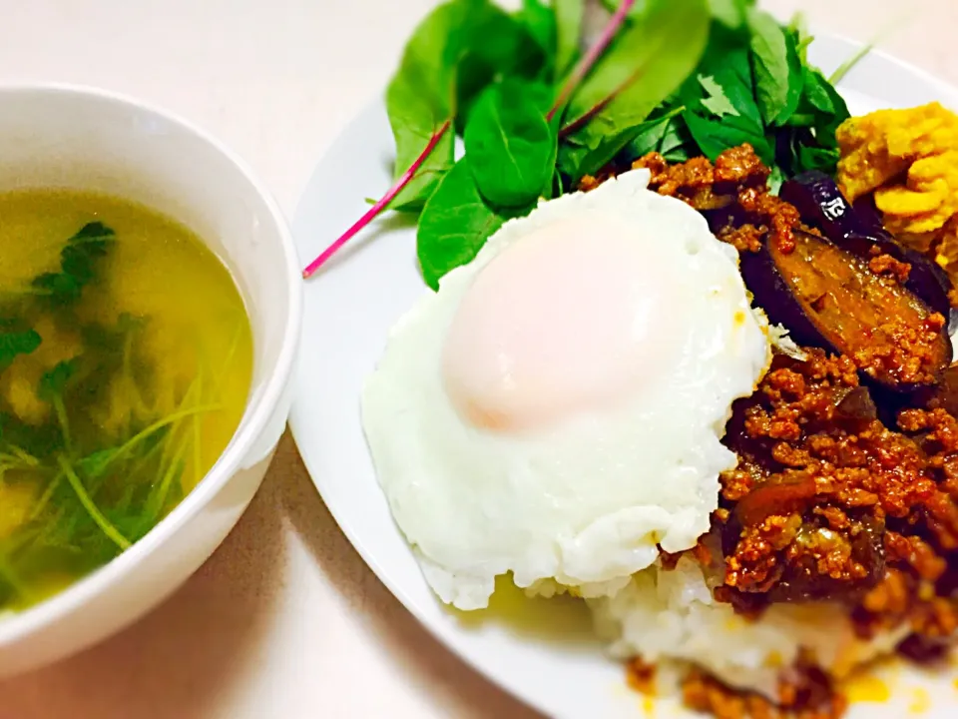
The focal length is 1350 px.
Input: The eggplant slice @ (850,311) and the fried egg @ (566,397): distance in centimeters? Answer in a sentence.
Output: In the real scene, the eggplant slice @ (850,311) and the fried egg @ (566,397) are separated by 7.2 cm, point to point.
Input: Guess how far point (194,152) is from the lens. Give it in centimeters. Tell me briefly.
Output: Along the camera's viewing axis, point (194,152) is 26.5 cm out.
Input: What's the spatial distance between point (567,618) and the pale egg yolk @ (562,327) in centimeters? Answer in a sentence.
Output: The Euclidean distance from point (567,618) to the pale egg yolk @ (562,327) measures 6.1 cm.
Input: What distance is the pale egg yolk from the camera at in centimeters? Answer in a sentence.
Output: Looking through the camera, the pale egg yolk is about 28.3 cm away.
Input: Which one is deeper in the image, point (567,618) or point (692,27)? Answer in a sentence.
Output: When point (692,27) and point (567,618) are compared by camera distance, the farther is point (692,27).
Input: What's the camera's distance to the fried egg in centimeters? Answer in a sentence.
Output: From the lens, the fried egg is about 27.6 cm away.
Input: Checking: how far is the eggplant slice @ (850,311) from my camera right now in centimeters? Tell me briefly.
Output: The eggplant slice @ (850,311) sits 30.1 cm from the camera.
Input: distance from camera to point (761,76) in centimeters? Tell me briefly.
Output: In camera coordinates, point (761,76) has a depth of 33.4 cm.
